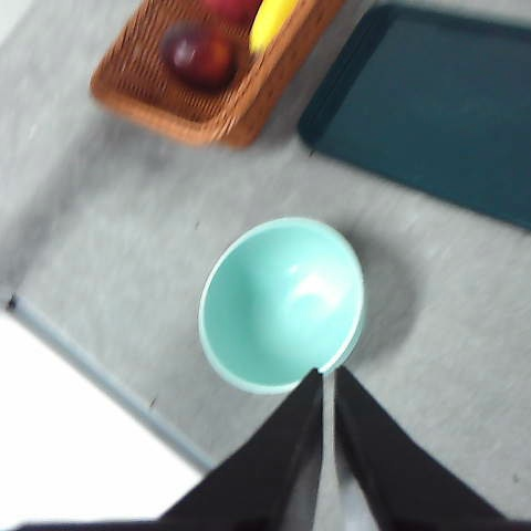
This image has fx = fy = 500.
A puck slides from the tray seen at x=482, y=115 horizontally toward the left border of the image. Will it go over the image's central vertical line?
Answer:
yes
Would panning the wrist camera slightly right bring the tray seen at x=482, y=115 nearer the image centre?
Answer:
yes
